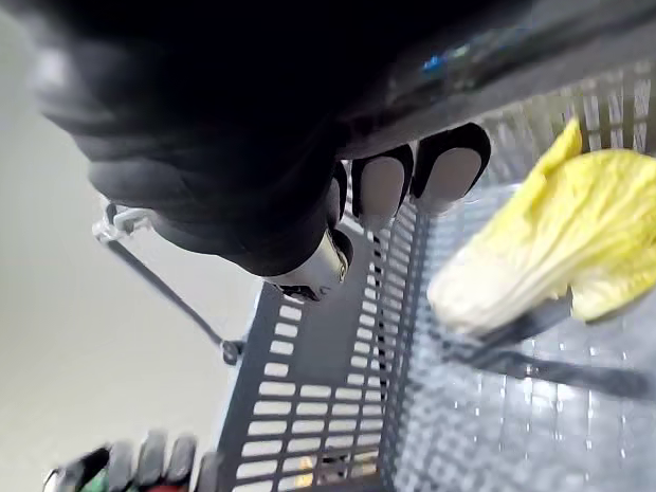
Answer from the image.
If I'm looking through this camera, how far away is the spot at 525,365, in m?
The camera is 0.25 meters from the spot at 525,365.
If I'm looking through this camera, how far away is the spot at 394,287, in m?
The camera is 0.32 meters from the spot at 394,287.
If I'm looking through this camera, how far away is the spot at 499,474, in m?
The camera is 0.23 meters from the spot at 499,474.
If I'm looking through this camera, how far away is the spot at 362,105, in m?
The camera is 0.07 meters from the spot at 362,105.
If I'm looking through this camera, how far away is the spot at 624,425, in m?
The camera is 0.20 meters from the spot at 624,425.
